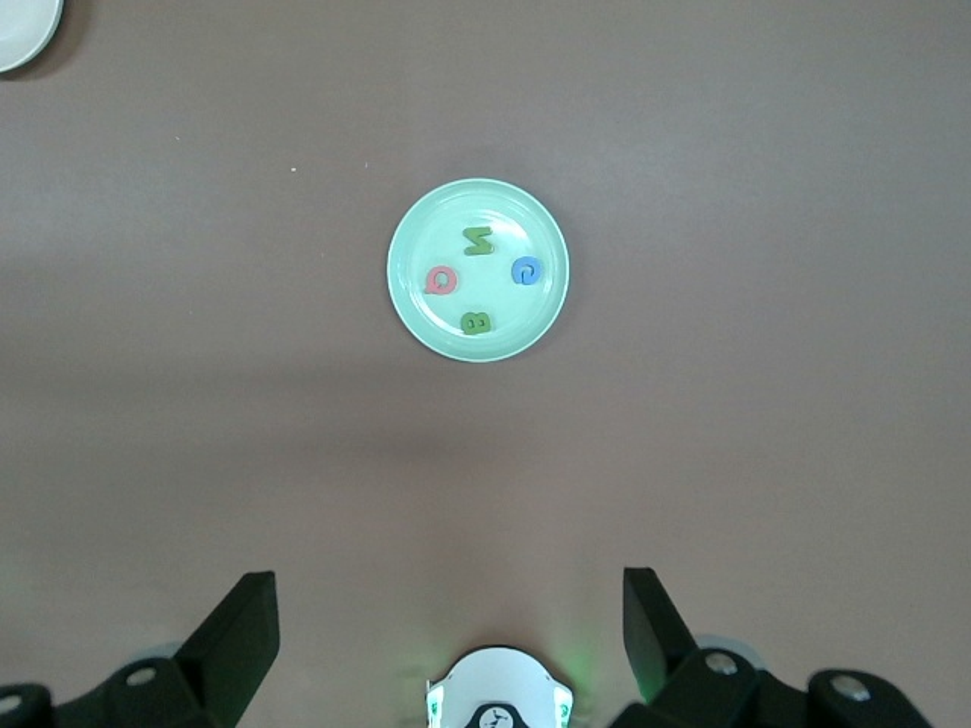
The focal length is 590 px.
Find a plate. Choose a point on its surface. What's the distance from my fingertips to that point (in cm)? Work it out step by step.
Where the fingertips would meet: pixel (450, 580), depth ≈ 16.4 cm
Plate: pixel (477, 257), depth ≈ 65.6 cm
Forward = object depth - fingertip depth = 65.6 - 16.4 = 49.2 cm
Right of the fingertips ≈ -0.2 cm
Down from the fingertips ≈ -18.2 cm
Straight-line distance = sqrt(forward^2 + right^2 + down^2) = sqrt(49.2^2 + (-0.2)^2 + (-18.2)^2) = 52.5 cm
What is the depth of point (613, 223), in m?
0.647
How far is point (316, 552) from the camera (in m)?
0.735
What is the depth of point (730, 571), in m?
0.719
